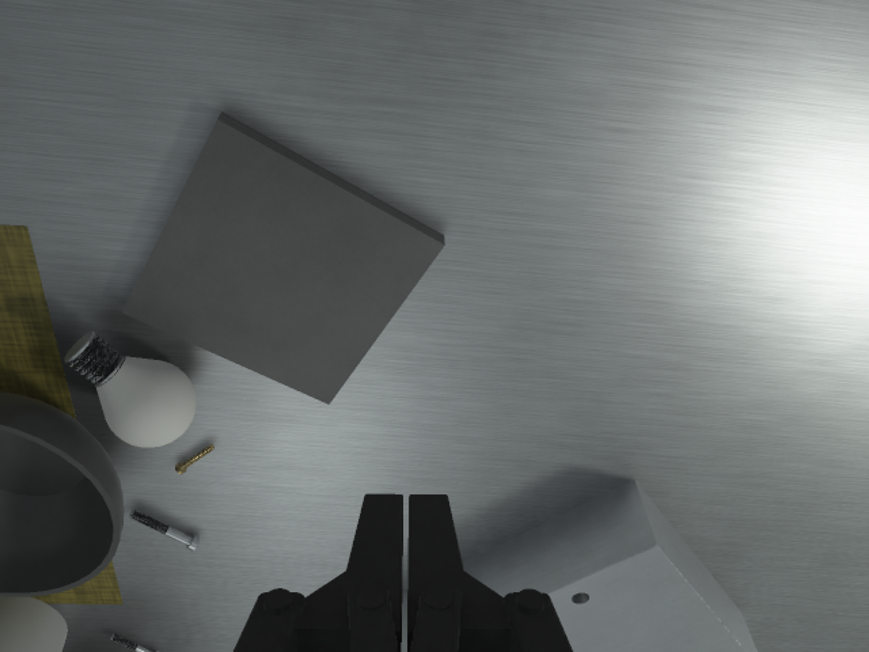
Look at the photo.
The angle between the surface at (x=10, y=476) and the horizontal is 2 degrees.
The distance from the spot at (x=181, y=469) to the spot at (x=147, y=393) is 75 millimeters.
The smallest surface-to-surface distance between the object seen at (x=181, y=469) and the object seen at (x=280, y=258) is 56 millimeters.
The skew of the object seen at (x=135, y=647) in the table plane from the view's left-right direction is 47 degrees.
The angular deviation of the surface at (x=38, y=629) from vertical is 3 degrees.
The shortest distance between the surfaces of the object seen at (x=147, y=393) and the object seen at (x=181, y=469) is 27 millimeters.
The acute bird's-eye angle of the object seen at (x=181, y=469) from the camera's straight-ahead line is 55 degrees.
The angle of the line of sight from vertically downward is 35 degrees.
